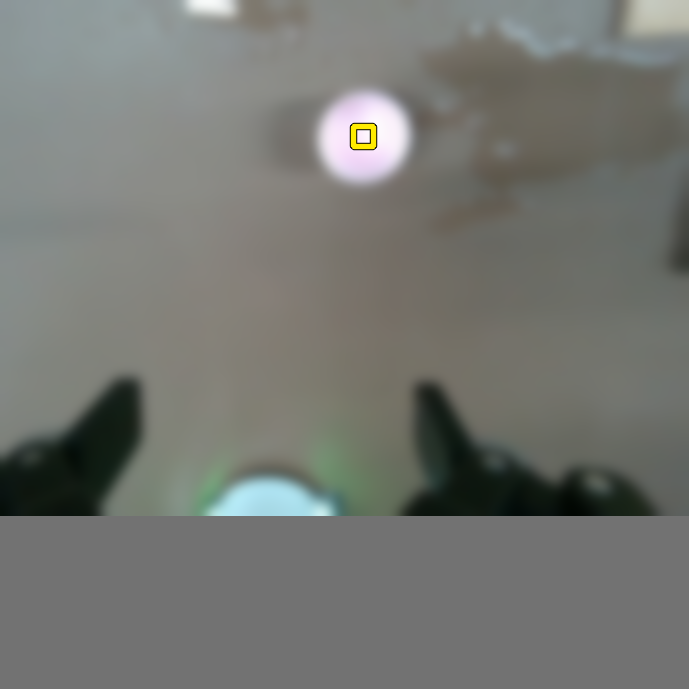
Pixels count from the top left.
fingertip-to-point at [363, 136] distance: 32.9 centimetres.
